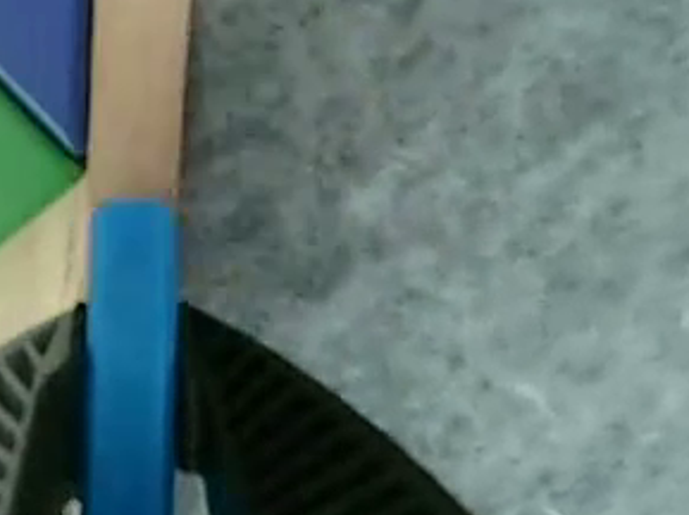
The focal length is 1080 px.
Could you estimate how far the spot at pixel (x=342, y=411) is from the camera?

The range from the camera to the spot at pixel (x=342, y=411) is 11 centimetres.

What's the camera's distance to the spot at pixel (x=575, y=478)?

Looking through the camera, the spot at pixel (x=575, y=478) is about 15 centimetres away.

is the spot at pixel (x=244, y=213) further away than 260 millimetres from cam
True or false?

False

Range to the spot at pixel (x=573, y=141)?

Looking through the camera, the spot at pixel (x=573, y=141) is about 12 centimetres away.

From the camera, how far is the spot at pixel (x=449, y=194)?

Seen from the camera, the spot at pixel (x=449, y=194) lies at a depth of 12 centimetres.

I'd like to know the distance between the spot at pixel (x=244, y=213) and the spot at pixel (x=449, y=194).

A straight line from the spot at pixel (x=244, y=213) to the spot at pixel (x=449, y=194) would be 2 centimetres long.

